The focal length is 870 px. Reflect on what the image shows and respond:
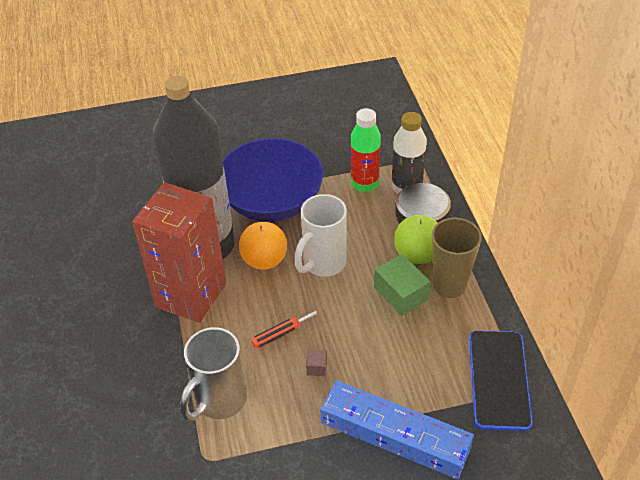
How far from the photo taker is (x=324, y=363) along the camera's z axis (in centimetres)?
116.3

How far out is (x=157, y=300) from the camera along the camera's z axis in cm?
125.0

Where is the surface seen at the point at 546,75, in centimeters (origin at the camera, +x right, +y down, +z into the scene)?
(43.0, -31.2, 164.5)

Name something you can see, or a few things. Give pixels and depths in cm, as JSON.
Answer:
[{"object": "cup", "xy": [452, 264], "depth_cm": 119.6}, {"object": "phone", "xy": [499, 381], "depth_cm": 115.8}]

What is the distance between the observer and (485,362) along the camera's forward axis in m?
1.18

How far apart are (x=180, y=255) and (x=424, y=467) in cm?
41.4

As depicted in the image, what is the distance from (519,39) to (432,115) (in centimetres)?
54.1

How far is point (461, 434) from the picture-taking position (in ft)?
3.53

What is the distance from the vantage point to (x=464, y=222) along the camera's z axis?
3.998ft

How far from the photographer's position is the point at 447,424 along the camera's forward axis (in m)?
1.09

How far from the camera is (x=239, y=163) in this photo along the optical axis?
141.1 centimetres

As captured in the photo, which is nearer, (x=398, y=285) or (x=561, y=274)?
(x=398, y=285)

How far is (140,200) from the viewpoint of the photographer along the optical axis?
1.42 m

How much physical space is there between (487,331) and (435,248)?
0.14 m

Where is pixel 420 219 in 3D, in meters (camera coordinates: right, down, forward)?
(0.146, -0.030, 1.262)

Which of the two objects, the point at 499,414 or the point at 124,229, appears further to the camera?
the point at 124,229

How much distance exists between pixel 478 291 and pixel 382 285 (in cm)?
14.4
